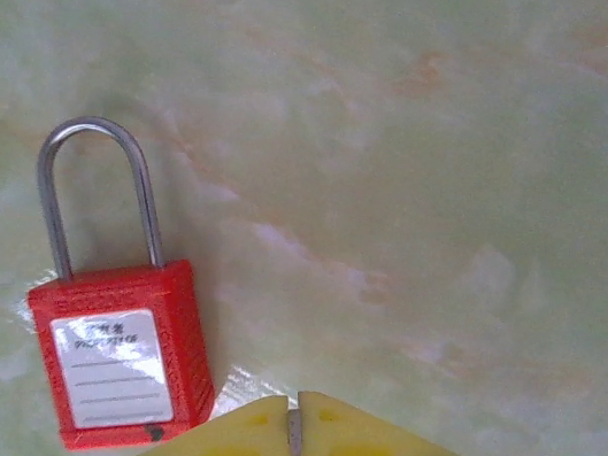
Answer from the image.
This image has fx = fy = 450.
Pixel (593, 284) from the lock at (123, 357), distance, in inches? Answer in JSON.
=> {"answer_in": 5.0}
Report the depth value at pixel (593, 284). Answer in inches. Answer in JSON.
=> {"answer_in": 4.9}
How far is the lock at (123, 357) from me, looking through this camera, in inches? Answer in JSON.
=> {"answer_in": 4.3}
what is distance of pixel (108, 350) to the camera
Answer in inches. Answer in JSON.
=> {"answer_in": 4.3}
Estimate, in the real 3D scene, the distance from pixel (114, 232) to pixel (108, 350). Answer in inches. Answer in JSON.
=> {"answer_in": 1.4}
